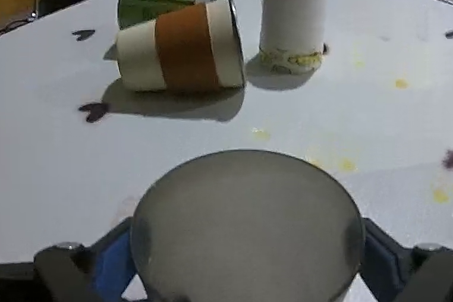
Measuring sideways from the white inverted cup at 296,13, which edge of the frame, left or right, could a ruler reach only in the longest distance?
Left

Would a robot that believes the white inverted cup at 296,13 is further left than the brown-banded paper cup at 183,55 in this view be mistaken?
Yes

